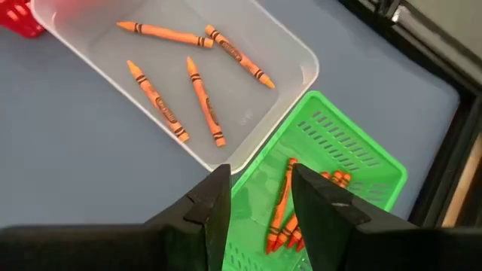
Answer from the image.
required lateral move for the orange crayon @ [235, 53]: Left
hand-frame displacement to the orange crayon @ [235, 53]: Left: 0.6 inches / up: 1.9 inches / forward: 6.6 inches
